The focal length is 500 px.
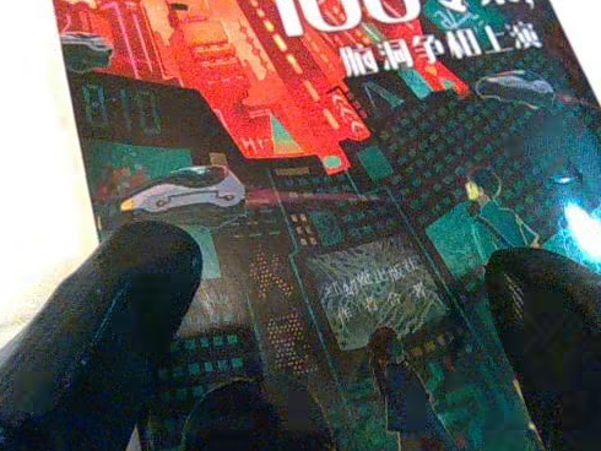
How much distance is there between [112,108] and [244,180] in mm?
32

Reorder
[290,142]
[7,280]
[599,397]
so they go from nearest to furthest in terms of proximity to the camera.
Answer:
[599,397] → [7,280] → [290,142]

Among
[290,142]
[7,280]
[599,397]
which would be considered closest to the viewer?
[599,397]

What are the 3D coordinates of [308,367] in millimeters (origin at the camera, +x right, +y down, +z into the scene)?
(1, 28, 99)

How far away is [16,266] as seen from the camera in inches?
3.82

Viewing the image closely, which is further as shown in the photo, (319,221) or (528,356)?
(319,221)

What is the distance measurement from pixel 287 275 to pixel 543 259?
4.8cm

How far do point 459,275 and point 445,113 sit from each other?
0.04m

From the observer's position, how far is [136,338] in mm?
78

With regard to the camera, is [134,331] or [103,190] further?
[103,190]

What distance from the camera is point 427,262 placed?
0.371 ft

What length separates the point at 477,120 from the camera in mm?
128

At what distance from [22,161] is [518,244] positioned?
0.11m

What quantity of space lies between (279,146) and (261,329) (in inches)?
1.66

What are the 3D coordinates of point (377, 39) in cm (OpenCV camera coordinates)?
(2.0, -4.8, 12.8)

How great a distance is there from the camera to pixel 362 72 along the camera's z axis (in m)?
0.13

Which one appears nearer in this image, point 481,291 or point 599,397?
point 599,397

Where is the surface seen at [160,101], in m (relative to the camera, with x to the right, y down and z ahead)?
(-0.031, -0.027, 0.109)

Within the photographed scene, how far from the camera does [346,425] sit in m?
0.10

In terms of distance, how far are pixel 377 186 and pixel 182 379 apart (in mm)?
60

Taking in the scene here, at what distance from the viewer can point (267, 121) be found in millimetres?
118

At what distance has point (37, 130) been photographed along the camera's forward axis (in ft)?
0.34

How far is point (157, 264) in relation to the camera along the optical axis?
79 mm
